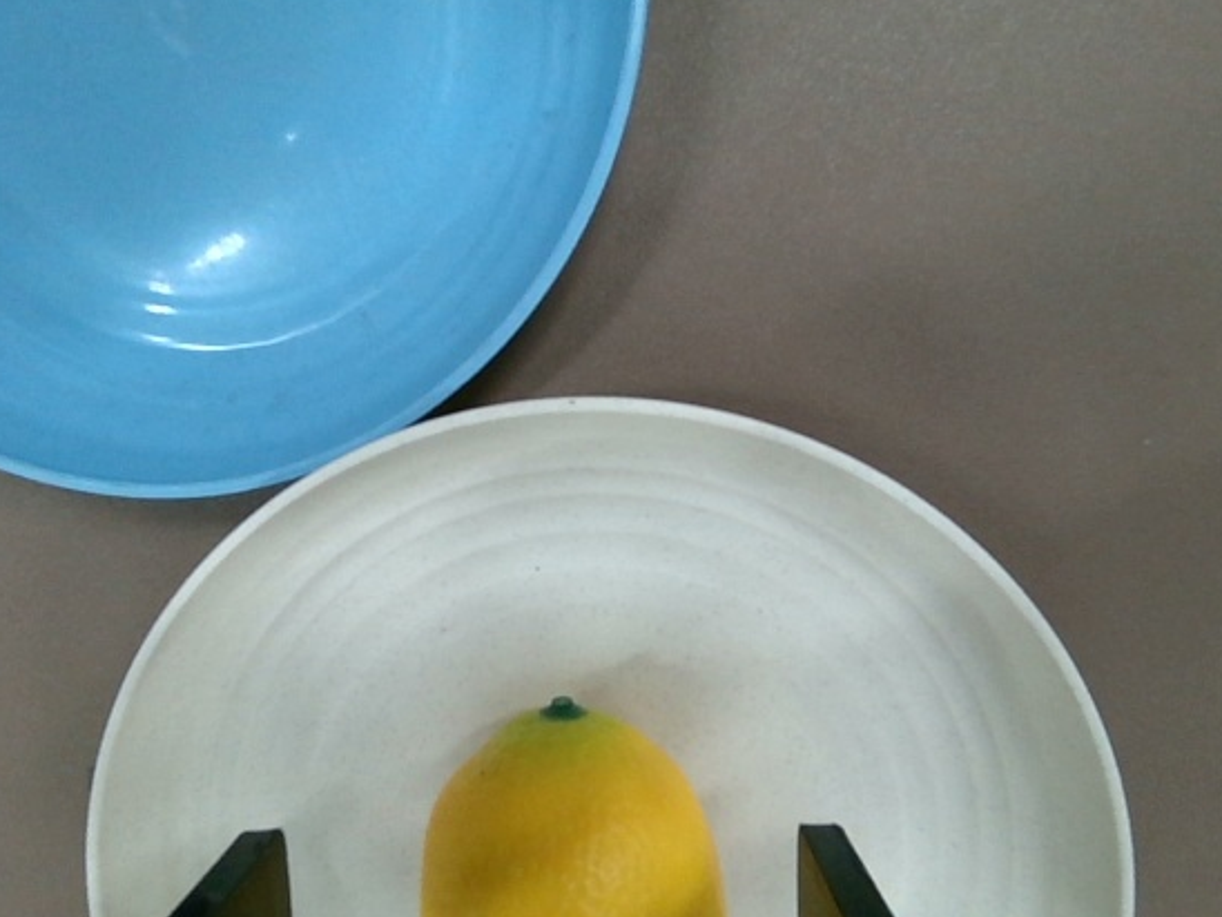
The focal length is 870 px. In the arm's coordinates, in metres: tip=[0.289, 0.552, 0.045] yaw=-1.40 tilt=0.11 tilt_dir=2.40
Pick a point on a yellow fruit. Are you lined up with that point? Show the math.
Yellow fruit: at (574, 891)
Spot straight below the gripper: (544, 842)
Error right in the image ≈ 0.008 m
Error up in the image ≈ -0.002 m
Image right, in the arm's axes = (cos(yaw), sin(yaw)) = (cos(-1.40), sin(-1.40)) = (0.170, -0.985)
Image up, in the arm's axes = (-sin(yaw), cos(yaw)) = (0.985, 0.170)
Move = error right × image right + error up × image up = 0.008 × (0.170, -0.985) + (-0.002) × (0.985, 0.170) = (-0.001, -0.008) m
Target = tip + move = (0.289, 0.552) + (-0.001, -0.008) = (0.288, 0.544) m
Length of the move = √((-0.001)² + (-0.008)²) = 0.008 m
Lined up (within 0.02 m)? 0.008 < 0.02, so yes
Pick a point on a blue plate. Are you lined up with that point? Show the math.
Blue plate: at (206, 233)
Spot straight below the gripper: (544, 842)
Error right in the image ≈ -0.075 m
Error up in the image ≈ 0.117 m
Image right, in the arm's axes = (cos(yaw), sin(yaw)) = (cos(-1.40), sin(-1.40)) = (0.170, -0.985)
Image up, in the arm's axes = (-sin(yaw), cos(yaw)) = (0.985, 0.170)
Move = error right × image right + error up × image up = -0.075 × (0.170, -0.985) + 0.117 × (0.985, 0.170) = (0.102, 0.094) m
Target = tip + move = (0.289, 0.552) + (0.102, 0.094) = (0.391, 0.646) m
Length of the move = √(0.102² + 0.094²) = 0.139 m
Lined up (within 0.02 m)? 0.139 ≥ 0.02, so no
